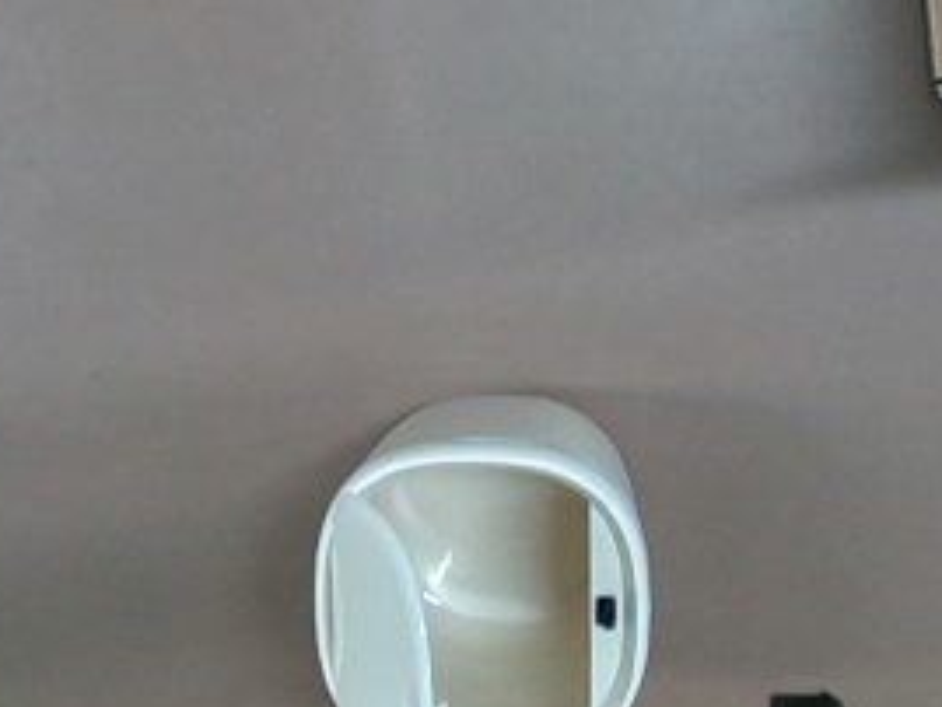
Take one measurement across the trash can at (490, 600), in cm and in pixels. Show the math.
Actual size ≈ 13.9 cm
Opposite edges: (320, 658), (645, 549)
Size in pixels = √((645 − 320)² + (658 − 549)²) = 343 px
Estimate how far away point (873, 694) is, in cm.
65.7
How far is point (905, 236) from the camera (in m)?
0.641
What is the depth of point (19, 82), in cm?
68.3
